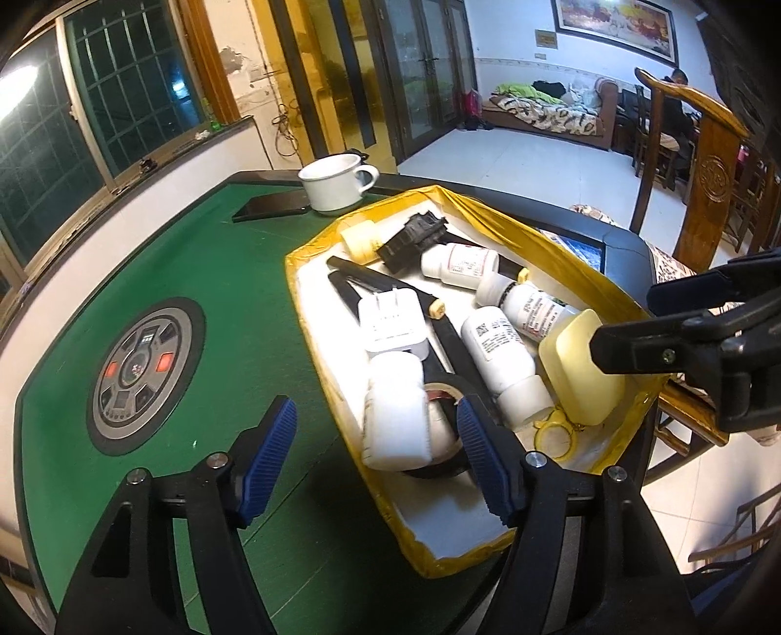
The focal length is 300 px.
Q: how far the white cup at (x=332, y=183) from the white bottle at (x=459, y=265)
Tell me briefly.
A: approx 8.9 in
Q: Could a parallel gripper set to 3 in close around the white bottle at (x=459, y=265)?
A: Yes.
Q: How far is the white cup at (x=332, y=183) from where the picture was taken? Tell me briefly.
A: That's 14.4 in.
